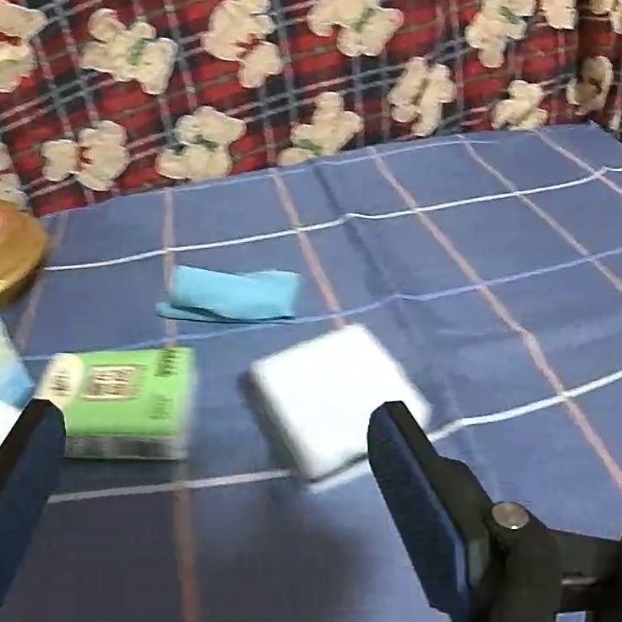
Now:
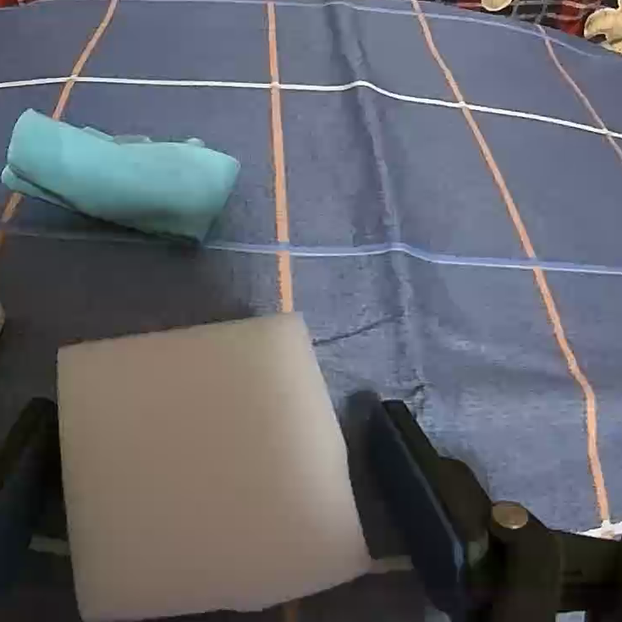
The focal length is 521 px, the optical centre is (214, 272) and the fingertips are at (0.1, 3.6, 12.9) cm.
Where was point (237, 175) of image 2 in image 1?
[298, 281]
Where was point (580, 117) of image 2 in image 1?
[498, 190]
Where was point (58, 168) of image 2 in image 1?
[203, 293]
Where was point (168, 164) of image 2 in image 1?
[263, 280]
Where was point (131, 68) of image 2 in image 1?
[203, 237]
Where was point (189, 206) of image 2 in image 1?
[280, 299]
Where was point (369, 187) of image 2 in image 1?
[372, 271]
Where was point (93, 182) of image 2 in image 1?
[226, 297]
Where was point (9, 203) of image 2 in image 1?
[168, 324]
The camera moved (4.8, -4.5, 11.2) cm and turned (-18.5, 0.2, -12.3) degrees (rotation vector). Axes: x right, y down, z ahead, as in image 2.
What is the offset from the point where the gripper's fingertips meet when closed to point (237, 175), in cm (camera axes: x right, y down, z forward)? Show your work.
Match in image 1: (298, 281)
Lens distortion: small
Without the rotation = (298, 281) rotated by (18.5, -0.2, 12.3) degrees = (314, 128)
Disparity in x = 314 - 237 = 77 px
Pixels from centre = 314 - 214 = 100 px
Depth = (focal length * move right - pixels from centre * move ahead) / disparity = (521 * 4.8 - 100 * 11.2) / 77 = (2500.8 - 1120) / 77 = 1380.8 / 77 = 17.9 cm
Right of the camera = (x - centre x) * depth / focal length = (237 - 214) * 17.9 / 521 = 0.8 cm
Down from the camera = (y - centre y) * depth / focal length = (175 - 272) * 17.9 / 521 = -3.3 cm
From the fingertips = (right, down, depth) - fingertips = (0.8, -3.3, 17.9) - (0.1, 3.6, 12.9) = (0.7, -6.9, 5.0) cm
Between the fingers? no
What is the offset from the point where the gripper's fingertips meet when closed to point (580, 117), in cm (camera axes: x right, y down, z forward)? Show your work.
Match in image 1: (498, 190)
Lens distortion: too large to triangulate
Depth ≈ 21.0 cm
Right of the camera ≈ 18.8 cm
Down from the camera ≈ -7.9 cm
From the fingertips = (right, down, depth) - fingertips = (18.8, -7.9, 21.0) - (0.1, 3.6, 12.9) = (18.7, -11.5, 8.1) cm
Between the fingers? no
